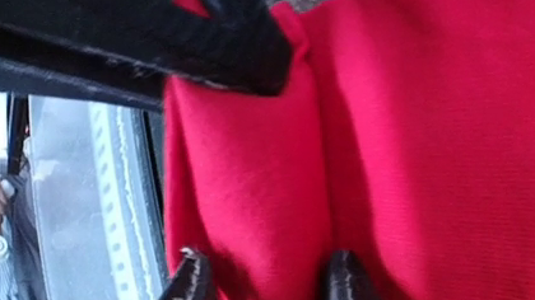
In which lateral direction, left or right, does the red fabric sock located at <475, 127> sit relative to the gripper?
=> Right
